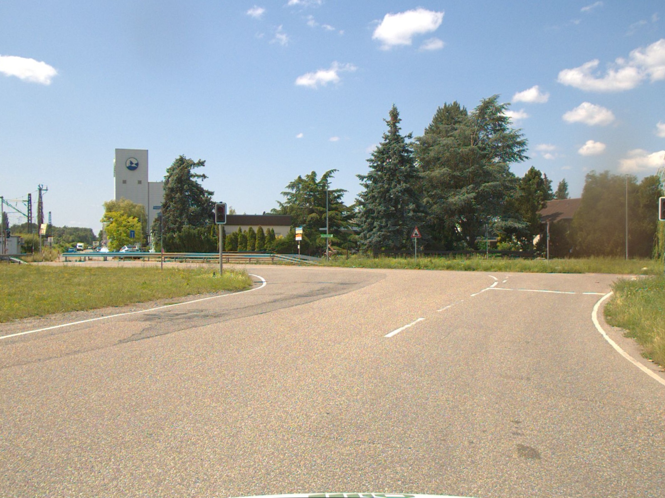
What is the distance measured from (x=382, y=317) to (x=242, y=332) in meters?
3.49

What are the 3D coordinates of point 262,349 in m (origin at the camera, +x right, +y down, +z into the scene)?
(-0.98, 1.34, 9.40)

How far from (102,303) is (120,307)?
545mm

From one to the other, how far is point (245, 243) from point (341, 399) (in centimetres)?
5893

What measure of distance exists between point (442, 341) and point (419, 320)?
2610 mm

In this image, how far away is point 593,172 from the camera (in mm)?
71675

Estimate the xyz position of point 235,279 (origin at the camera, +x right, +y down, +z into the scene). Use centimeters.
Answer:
(-352, 104, 2430)

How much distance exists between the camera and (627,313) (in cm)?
1436

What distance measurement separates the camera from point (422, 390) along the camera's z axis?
7.11 metres

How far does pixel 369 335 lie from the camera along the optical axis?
11111 millimetres

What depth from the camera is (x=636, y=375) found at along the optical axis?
8.19 m

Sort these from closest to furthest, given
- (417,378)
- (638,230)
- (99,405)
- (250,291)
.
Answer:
1. (99,405)
2. (417,378)
3. (250,291)
4. (638,230)

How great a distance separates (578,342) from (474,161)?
6197cm

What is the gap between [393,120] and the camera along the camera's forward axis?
66.6 metres

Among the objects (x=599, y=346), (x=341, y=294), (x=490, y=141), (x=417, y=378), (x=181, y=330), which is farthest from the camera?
(x=490, y=141)

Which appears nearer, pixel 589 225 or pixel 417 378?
pixel 417 378

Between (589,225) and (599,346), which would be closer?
(599,346)

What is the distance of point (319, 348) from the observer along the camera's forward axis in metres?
9.64

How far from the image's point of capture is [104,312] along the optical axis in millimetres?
14567

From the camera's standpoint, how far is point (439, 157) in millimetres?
74699

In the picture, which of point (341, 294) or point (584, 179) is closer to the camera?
point (341, 294)

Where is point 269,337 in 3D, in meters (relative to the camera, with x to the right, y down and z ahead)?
(-0.99, 1.34, 10.68)

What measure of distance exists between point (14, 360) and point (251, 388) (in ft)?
10.6
